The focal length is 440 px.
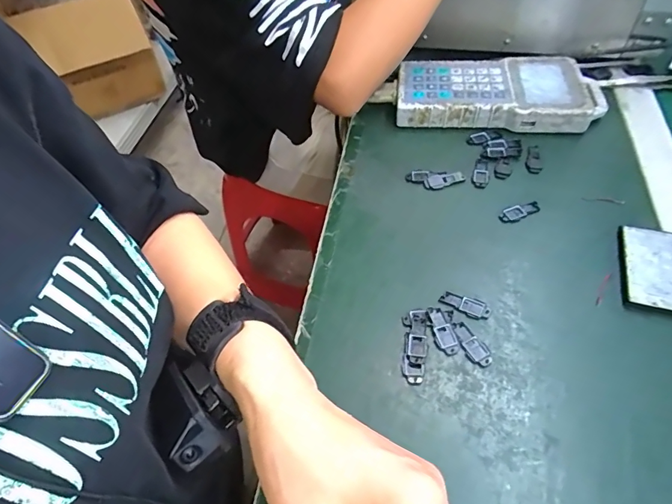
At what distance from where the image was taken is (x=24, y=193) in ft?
0.633

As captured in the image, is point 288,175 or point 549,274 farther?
point 288,175

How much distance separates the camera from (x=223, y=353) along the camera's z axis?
0.800 feet

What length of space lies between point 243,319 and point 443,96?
350 mm

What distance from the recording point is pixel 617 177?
16.96 inches

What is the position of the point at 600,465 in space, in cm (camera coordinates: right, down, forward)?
(16.9, 13.7, 28.4)

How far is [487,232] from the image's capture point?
408mm

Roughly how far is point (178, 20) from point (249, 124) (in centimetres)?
17.8

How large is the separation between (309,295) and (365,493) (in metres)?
0.211

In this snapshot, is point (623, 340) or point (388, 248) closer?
point (623, 340)

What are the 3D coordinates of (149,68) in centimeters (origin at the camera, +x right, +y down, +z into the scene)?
(-53.6, -52.7, 128.0)

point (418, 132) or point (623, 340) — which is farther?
point (418, 132)

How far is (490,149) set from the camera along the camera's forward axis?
0.467 m

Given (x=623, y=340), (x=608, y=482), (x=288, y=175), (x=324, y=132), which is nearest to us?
(x=608, y=482)

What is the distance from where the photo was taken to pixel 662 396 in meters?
0.309

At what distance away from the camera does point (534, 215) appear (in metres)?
0.414

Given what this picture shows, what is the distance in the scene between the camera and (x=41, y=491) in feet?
0.549

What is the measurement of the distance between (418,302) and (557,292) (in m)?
0.113

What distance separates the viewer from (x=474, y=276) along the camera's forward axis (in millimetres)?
377

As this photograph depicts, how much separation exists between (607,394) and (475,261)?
13.7 centimetres

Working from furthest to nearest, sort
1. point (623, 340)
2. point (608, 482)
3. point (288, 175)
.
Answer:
point (288, 175), point (623, 340), point (608, 482)

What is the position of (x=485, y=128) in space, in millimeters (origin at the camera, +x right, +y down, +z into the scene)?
(163, -134, 484)

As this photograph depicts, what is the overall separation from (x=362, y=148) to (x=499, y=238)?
174 mm
